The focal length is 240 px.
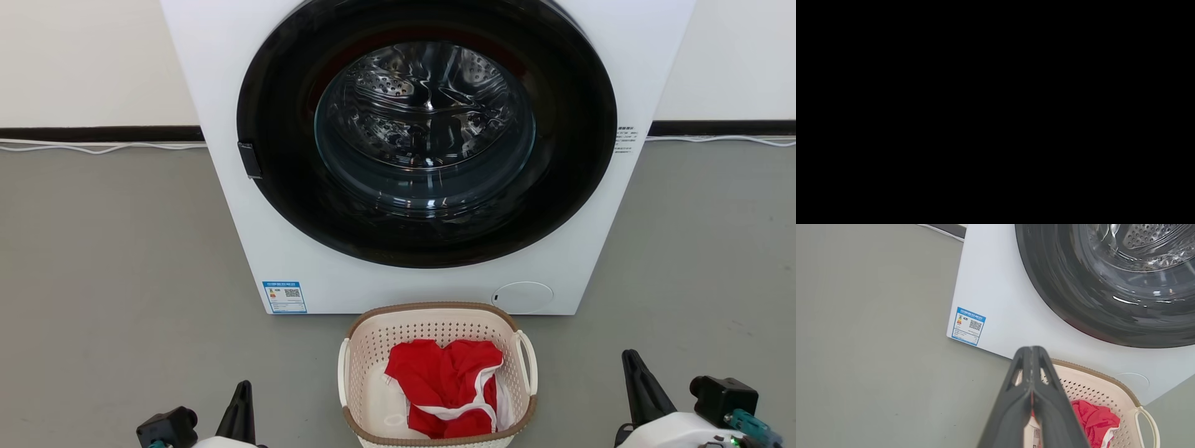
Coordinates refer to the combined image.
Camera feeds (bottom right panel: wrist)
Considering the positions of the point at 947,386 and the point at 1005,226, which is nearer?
the point at 1005,226

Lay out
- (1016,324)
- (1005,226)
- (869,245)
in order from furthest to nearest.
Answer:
1. (869,245)
2. (1016,324)
3. (1005,226)

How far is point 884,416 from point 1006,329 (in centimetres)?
30.8

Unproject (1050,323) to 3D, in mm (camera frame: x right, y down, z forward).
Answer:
(125, -28, 546)

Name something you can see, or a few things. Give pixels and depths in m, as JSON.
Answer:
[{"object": "basket", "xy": [1099, 389], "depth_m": 0.576}]

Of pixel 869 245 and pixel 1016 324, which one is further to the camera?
pixel 869 245

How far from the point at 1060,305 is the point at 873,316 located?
47.8cm

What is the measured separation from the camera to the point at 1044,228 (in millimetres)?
399

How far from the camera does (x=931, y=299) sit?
0.763 metres

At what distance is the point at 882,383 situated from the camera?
56.2 centimetres

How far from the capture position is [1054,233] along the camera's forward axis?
408mm

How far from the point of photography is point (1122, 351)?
553mm

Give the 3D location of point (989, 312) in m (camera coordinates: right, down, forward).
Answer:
(-0.013, -0.055, 0.561)

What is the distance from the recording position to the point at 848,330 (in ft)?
2.047

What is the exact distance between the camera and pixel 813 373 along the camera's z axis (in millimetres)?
541

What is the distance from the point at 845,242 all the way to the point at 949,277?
323mm

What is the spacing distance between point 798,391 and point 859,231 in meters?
0.586

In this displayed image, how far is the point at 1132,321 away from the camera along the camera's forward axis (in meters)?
0.469
